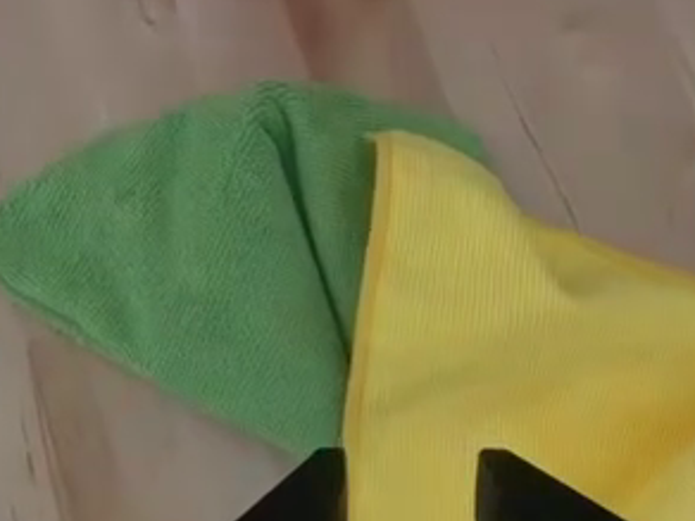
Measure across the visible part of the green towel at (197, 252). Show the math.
True size: about 11.6 cm
Endpoints: (136, 373), (286, 81)
Size in pixels = sqrt((286 - 136)^2 + (373 - 81)^2) = 328 px
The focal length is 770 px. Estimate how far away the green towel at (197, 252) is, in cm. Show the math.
Depth = focal length * true size / size in pixels = 770 * 11.6 / 328 = 27.2 cm
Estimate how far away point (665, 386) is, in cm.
25.8
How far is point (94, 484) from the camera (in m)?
0.285
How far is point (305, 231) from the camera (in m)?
0.272
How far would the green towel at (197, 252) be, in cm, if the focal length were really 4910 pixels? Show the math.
Depth = focal length * true size / size in pixels = 4910 * 11.6 / 328 = 173.6 cm
